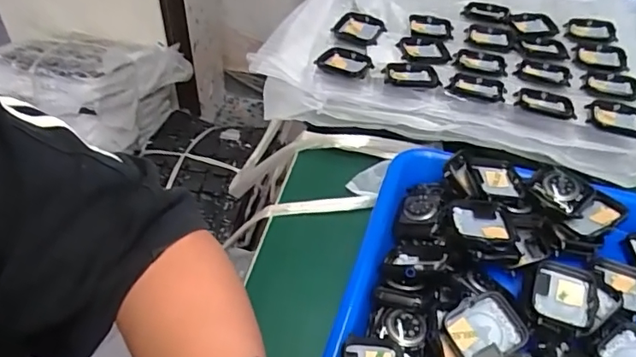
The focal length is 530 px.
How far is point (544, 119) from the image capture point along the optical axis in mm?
434

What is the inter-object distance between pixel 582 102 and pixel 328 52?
224 mm

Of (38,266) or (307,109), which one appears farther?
(307,109)

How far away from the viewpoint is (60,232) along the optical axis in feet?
0.93

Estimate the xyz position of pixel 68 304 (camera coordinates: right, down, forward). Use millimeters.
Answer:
(-137, 69, 290)

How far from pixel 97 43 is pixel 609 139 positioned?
114.8 centimetres

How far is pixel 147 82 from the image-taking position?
1.20 metres

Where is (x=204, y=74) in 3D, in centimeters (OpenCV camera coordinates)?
(-33.3, -30.6, 155.8)

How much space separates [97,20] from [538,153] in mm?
1246

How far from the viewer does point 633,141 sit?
1.366 ft

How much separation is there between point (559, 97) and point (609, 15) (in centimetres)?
16.3

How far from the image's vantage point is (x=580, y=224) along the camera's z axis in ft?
1.25

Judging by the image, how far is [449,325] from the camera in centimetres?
31.6

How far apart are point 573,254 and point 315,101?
9.41 inches

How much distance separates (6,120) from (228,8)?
1388 mm

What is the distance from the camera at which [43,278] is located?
11.06 inches

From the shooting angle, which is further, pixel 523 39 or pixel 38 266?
pixel 523 39

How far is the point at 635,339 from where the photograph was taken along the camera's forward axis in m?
0.32

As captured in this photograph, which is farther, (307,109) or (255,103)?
(255,103)

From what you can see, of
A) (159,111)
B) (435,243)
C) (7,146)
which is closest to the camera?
(7,146)

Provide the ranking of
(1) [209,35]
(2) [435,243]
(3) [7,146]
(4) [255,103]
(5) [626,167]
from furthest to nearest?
(4) [255,103]
(1) [209,35]
(5) [626,167]
(2) [435,243]
(3) [7,146]

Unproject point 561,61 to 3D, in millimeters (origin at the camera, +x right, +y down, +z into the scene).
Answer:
(226, -109, 493)

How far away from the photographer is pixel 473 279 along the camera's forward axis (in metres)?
0.34
